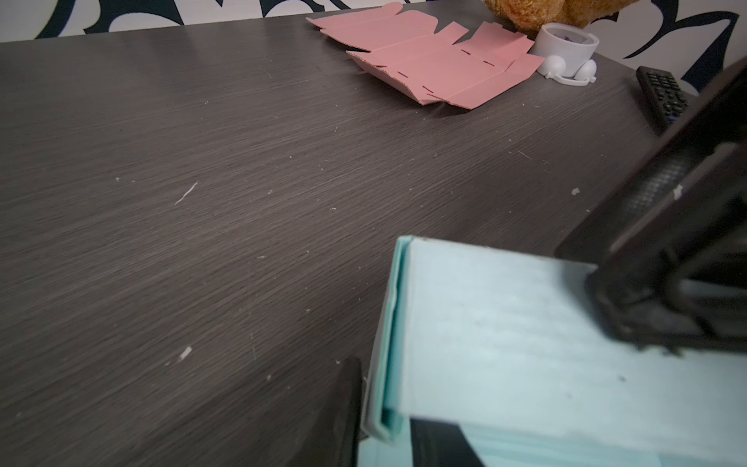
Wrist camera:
[request] Which border of the frame, right or left, lies nearest the light blue paper box near (x=494, y=355)?
[reply] right
[request] To back away from the light blue paper box near (x=494, y=355), should the gripper move toward the left or right side of the image?
[reply] left
